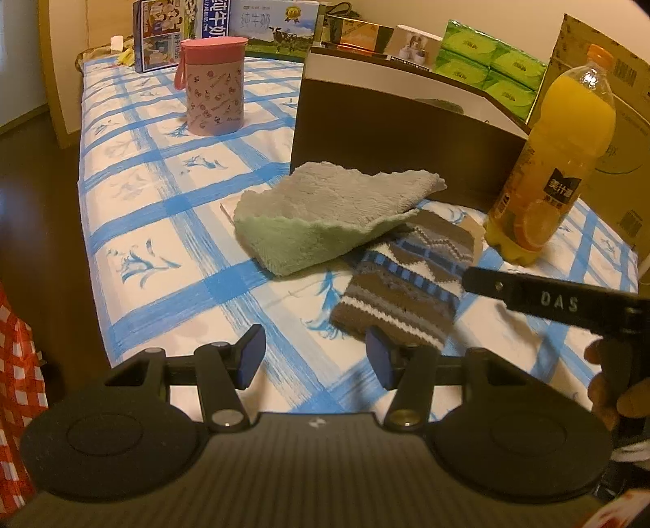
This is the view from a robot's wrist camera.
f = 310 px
**Need the closer of the green towel at (x=325, y=215) and point (x=310, y=9) to the camera.**
The green towel at (x=325, y=215) is nearer the lens.

**Need the closer of point (x=74, y=185) and the bench at (x=162, y=252) to the camera.**
The bench at (x=162, y=252) is nearer the lens.

**Need the closer of point (x=449, y=172) and point (x=158, y=428) to the camera.**
Point (x=158, y=428) is nearer the lens.

**Need the closer of point (x=496, y=69) and point (x=500, y=117) to the camera.**
Point (x=500, y=117) is nearer the lens.

**distance from camera to point (x=314, y=462)?**
Somewhere near 4.6 centimeters.

